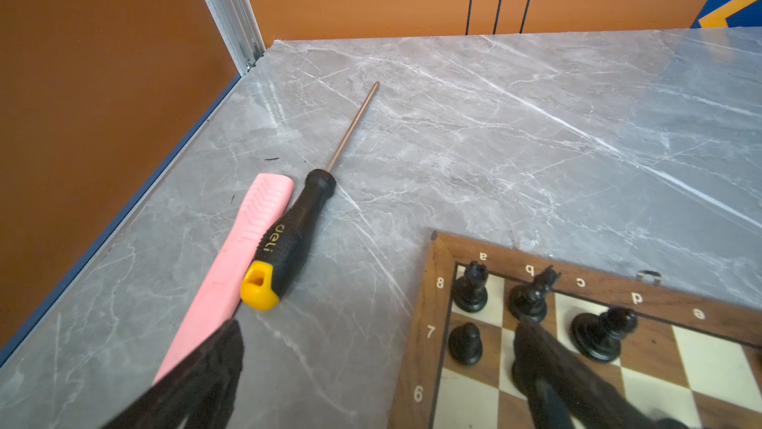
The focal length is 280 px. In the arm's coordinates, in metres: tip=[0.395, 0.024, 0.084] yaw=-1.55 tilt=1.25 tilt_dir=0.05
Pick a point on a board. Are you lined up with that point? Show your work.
Board: pixel (687, 372)
Spot straight below the gripper: (388, 384)
Error right in the picture ≈ 0.134 m
Error up in the picture ≈ -0.001 m
Picture right, in the arm's axes = (cos(yaw), sin(yaw)) = (cos(-1.55), sin(-1.55)) = (0.021, -1.000)
Picture up, in the arm's axes = (-sin(yaw), cos(yaw)) = (1.000, 0.021)
Move = error right × picture right + error up × picture up = 0.134 × (0.021, -1.000) + (-0.001) × (1.000, 0.021) = (0.002, -0.134) m
Goal = tip + move = (0.395, 0.024) + (0.002, -0.134) = (0.397, -0.110) m
Length of the move = √(0.002² + (-0.134)²) = 0.134 m
Lined up (within 0.02 m)? 0.134 ≥ 0.02, so no
